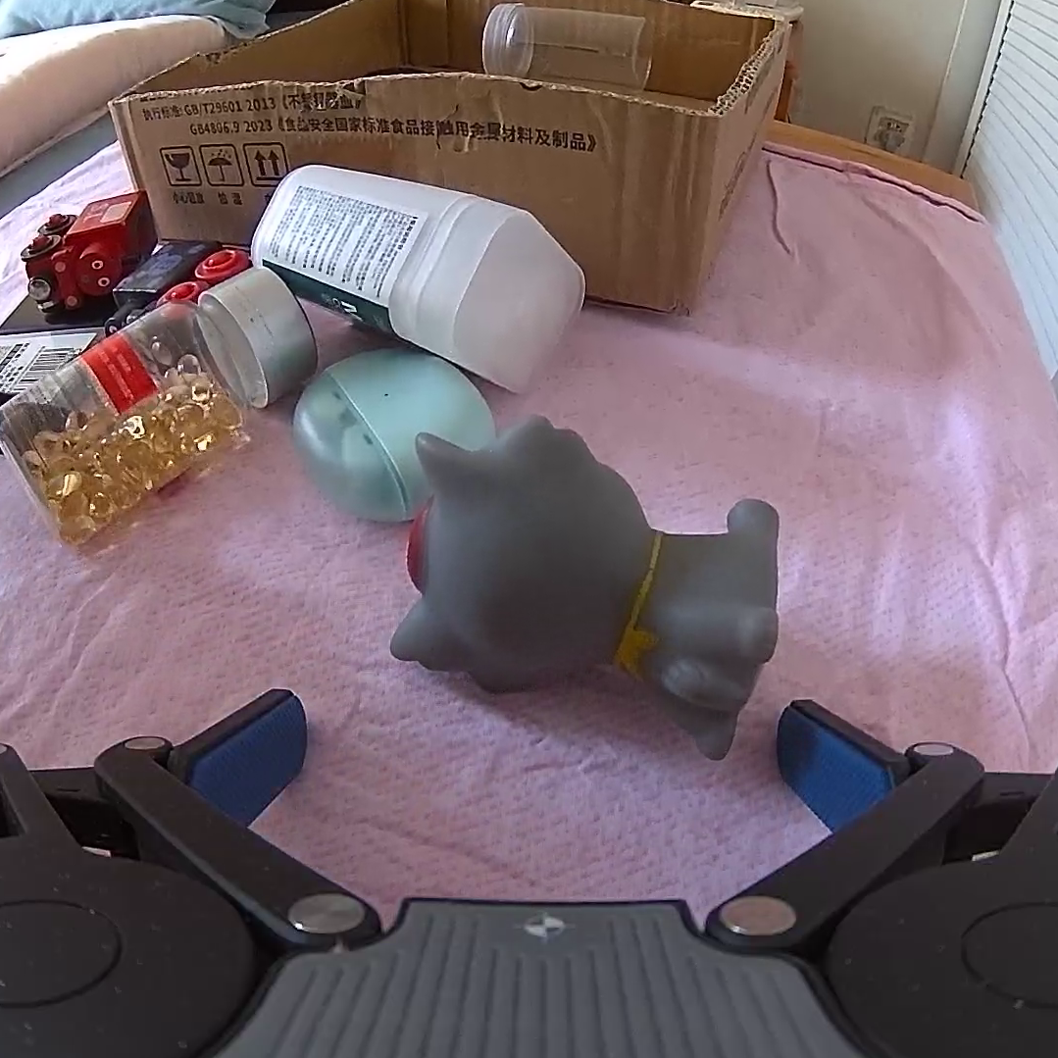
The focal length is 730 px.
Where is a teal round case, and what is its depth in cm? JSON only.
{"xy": [388, 430], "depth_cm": 17.7}
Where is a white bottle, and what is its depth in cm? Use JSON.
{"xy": [432, 274], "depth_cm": 16.9}
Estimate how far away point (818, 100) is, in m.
1.073
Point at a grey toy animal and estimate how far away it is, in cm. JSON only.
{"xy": [570, 578], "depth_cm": 12.5}
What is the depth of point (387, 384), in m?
0.187
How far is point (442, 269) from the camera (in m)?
0.168
